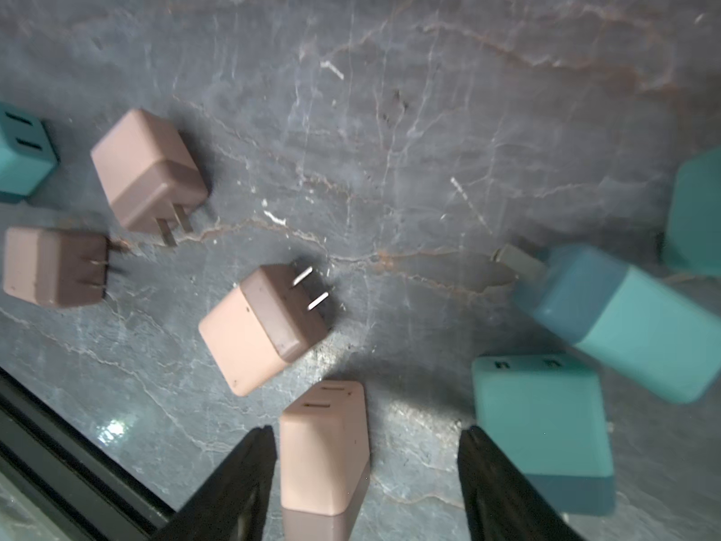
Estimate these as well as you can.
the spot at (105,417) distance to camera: 20 centimetres
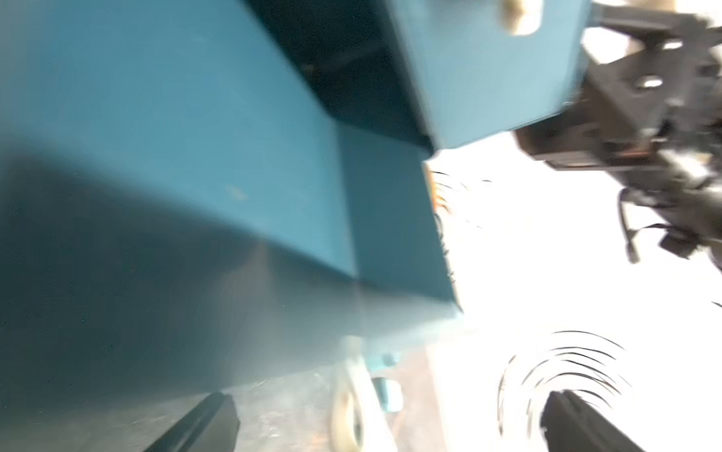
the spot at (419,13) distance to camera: 12 centimetres
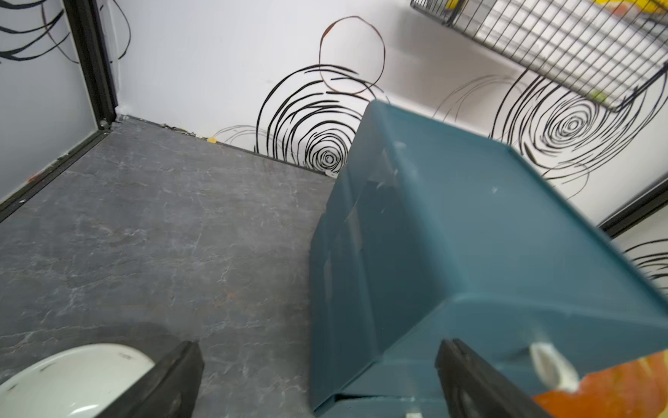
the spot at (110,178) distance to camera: 35 centimetres
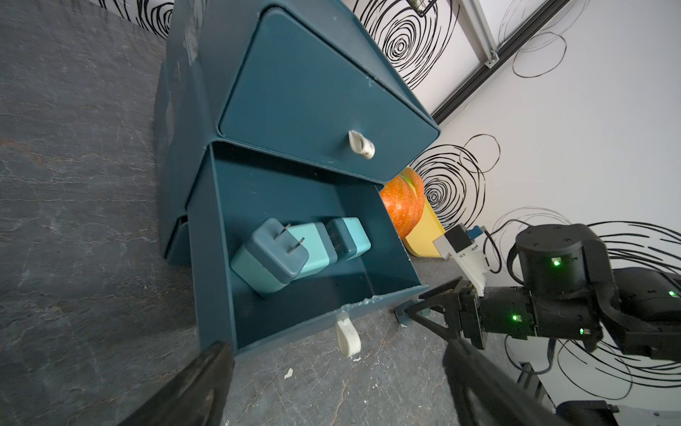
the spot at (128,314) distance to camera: 19 centimetres
